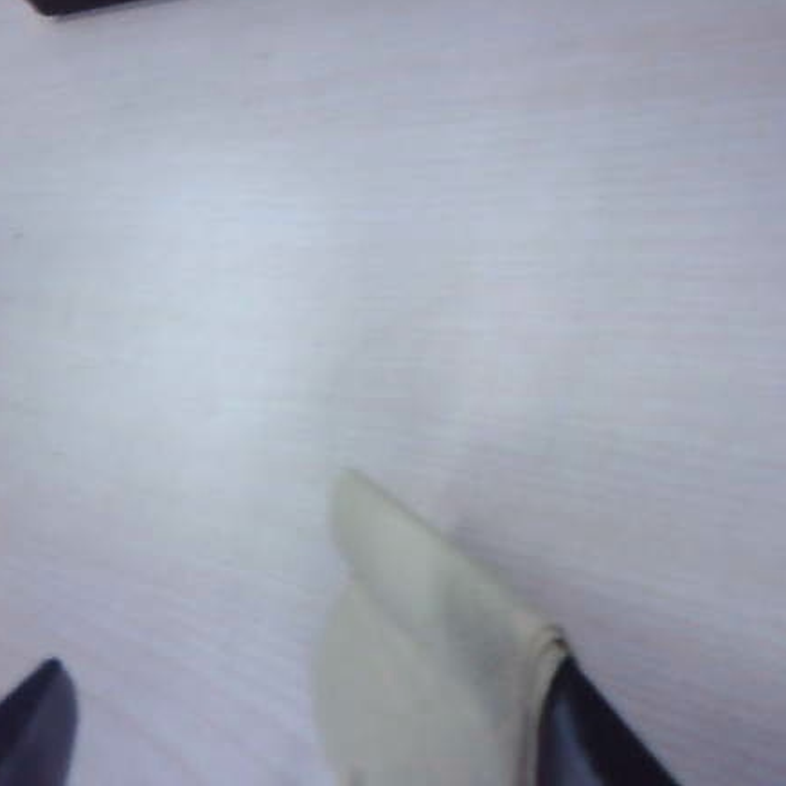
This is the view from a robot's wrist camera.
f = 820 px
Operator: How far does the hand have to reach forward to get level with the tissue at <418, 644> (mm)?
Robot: 43 millimetres
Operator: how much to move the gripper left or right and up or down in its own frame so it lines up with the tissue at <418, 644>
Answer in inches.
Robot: 0.5 inches to the right, then 1.9 inches down
